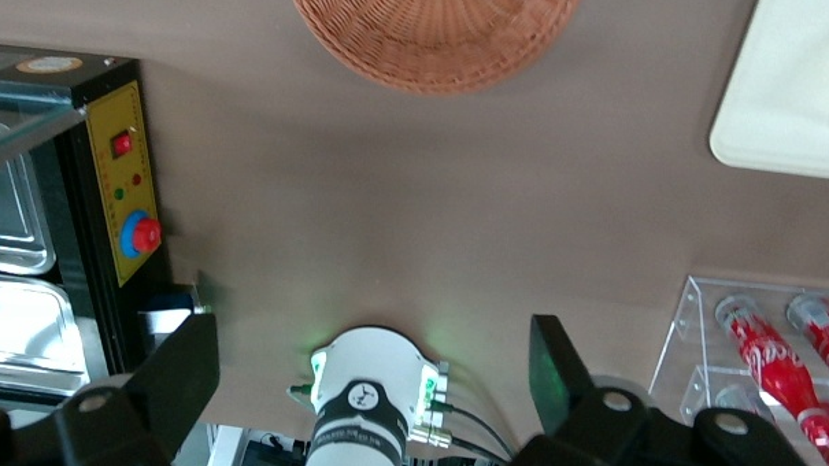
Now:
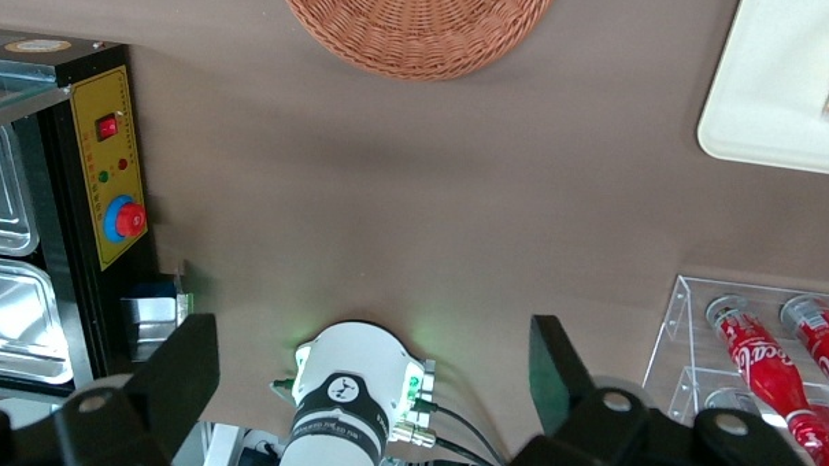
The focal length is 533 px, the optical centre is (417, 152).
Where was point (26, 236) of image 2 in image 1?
[42, 254]
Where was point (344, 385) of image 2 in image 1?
[364, 392]
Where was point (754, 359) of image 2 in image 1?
[765, 359]
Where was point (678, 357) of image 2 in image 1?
[690, 356]
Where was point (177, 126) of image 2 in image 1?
[189, 140]
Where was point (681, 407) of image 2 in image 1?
[692, 406]
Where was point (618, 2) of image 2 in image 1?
[634, 13]
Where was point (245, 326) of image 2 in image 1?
[260, 334]
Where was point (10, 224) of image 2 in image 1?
[25, 242]
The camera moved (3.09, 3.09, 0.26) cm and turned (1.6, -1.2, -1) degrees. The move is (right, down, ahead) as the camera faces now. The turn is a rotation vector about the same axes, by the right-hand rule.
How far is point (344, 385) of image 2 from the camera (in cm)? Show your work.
In image 1: (364, 392)
Lens distortion: small
Without the rotation = (364, 392) rotated by (-1.6, 1.2, 1) degrees = (370, 409)
Parallax in x = 370 - 344 = 26 px
Pixels from centre = 370 - 417 = -47 px
Depth = (focal length · move right - pixels from centre · move ahead) / parallax = (533 · 3.09 - (-47) · 0.26) / 26 = (1646.97 - (-12.22)) / 26 = 1659.19 / 26 = 63.8 cm
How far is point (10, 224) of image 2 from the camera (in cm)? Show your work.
In image 1: (25, 242)
Lens distortion: small
Without the rotation = (25, 242) rotated by (-1.6, 1.2, 1) degrees = (38, 249)
Parallax in x = 38 - 10 = 28 px
Pixels from centre = 38 - 417 = -379 px
Depth = (focal length · move right - pixels from centre · move ahead) / parallax = (533 · 3.09 - (-379) · 0.26) / 28 = (1646.97 - (-98.54)) / 28 = 1745.51 / 28 = 62.3 cm
